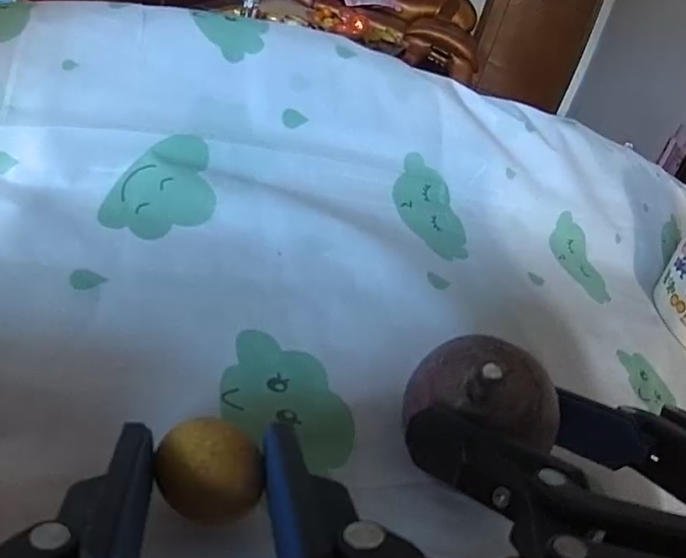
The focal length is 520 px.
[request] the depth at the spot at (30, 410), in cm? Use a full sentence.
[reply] From the lens, the spot at (30, 410) is about 12.4 cm away.
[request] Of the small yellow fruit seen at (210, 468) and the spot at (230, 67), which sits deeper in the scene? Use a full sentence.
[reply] Between the spot at (230, 67) and the small yellow fruit seen at (210, 468), the one that lies farther from the camera is the spot at (230, 67).
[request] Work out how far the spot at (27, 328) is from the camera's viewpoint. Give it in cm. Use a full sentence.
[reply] The depth of the spot at (27, 328) is 14.3 cm.
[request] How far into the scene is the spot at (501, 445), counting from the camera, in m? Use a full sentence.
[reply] From the lens, the spot at (501, 445) is about 0.122 m away.
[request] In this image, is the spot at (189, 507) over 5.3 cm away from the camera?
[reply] yes
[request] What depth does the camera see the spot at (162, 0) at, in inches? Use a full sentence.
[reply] The z-distance from the camera to the spot at (162, 0) is 89.7 in.
